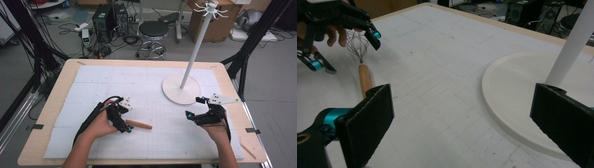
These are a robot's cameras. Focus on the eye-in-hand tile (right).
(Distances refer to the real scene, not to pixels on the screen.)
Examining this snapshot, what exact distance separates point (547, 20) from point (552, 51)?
144.6 cm

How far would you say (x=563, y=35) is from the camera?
1.006 m

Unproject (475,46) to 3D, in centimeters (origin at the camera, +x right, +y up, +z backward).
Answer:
(7.2, 8.8, -35.9)

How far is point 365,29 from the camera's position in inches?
11.79

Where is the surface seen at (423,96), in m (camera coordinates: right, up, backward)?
(-0.036, -0.022, -0.254)

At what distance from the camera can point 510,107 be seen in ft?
0.680

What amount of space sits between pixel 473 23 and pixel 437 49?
17.3 cm

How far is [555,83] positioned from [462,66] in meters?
0.157

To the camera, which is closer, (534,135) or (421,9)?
(534,135)

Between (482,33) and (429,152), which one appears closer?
(429,152)

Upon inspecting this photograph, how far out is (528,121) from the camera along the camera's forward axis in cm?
18.8

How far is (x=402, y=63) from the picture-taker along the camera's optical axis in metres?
0.335

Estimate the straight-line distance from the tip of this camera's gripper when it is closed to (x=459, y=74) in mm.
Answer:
179

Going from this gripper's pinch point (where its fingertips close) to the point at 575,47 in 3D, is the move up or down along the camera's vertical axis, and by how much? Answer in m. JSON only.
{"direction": "up", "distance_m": 0.049}

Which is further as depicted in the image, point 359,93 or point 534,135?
point 359,93

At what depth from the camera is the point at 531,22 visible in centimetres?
145.7

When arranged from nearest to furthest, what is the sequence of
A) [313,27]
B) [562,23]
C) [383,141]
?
[383,141]
[313,27]
[562,23]

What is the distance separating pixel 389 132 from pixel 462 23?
383 mm

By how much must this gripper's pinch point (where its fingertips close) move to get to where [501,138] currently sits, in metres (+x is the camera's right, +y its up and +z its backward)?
(0.061, -0.062, -0.076)

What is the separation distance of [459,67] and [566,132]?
0.243m

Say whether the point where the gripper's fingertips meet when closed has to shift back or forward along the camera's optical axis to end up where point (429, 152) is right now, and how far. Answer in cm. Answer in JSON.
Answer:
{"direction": "forward", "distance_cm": 7.3}

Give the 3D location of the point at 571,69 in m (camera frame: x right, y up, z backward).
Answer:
(0.211, 0.025, -0.252)

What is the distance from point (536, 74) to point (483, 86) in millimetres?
93

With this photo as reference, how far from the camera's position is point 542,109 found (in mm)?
83

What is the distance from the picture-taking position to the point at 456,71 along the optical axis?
296mm

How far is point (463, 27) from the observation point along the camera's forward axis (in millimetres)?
443

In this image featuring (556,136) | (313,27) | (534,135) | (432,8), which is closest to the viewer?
(556,136)
